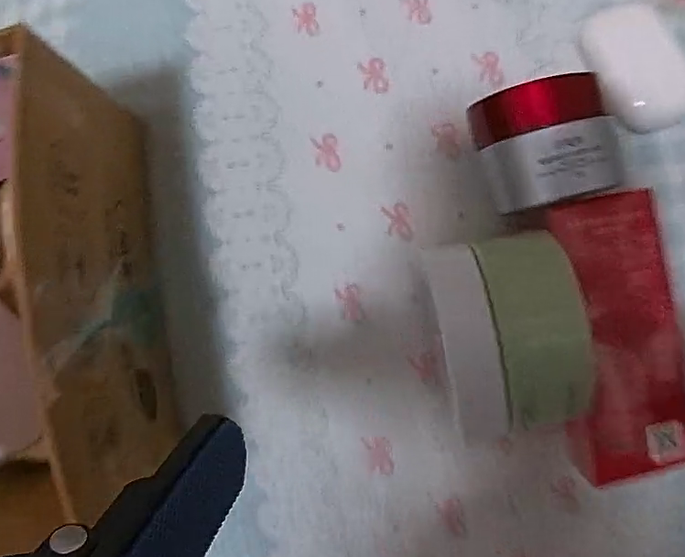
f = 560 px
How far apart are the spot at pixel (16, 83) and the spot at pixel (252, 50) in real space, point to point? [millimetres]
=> 99
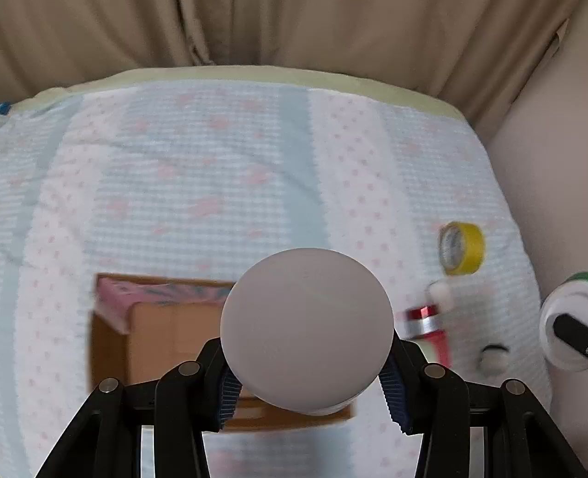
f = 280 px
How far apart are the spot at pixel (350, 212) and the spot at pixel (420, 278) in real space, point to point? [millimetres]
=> 174
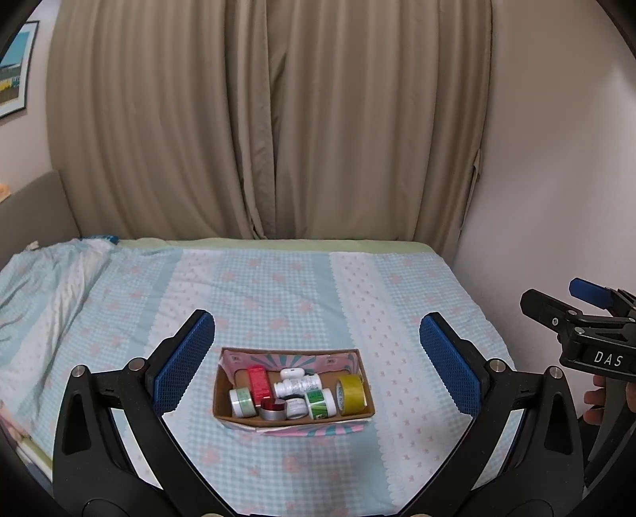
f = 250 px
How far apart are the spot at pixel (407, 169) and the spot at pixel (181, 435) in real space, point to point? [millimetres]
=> 1195
